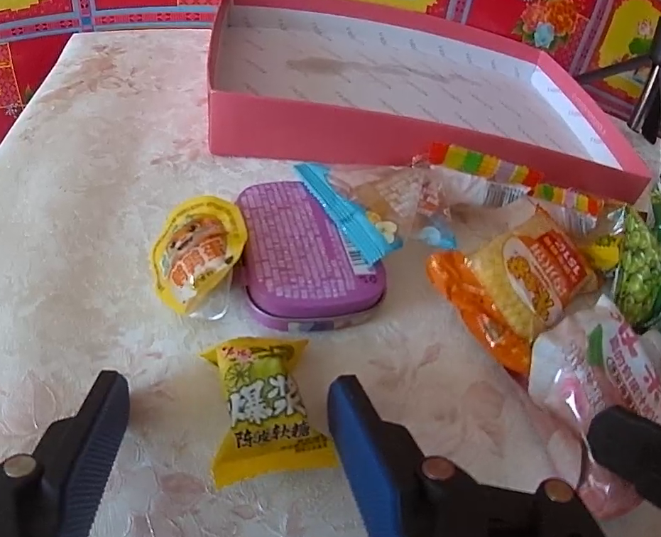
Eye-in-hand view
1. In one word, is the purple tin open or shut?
Shut
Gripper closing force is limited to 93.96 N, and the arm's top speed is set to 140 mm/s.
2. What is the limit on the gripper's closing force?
The gripper's closing force is limited to 93.96 N.
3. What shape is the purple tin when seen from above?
Rounded rectangle
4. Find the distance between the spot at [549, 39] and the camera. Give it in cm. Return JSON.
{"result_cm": 32.3}
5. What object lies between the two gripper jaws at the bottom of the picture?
A yellow candy packet
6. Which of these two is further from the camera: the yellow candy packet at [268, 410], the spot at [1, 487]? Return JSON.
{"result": "yellow candy packet at [268, 410]"}
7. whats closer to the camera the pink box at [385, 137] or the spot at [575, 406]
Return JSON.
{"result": "spot at [575, 406]"}
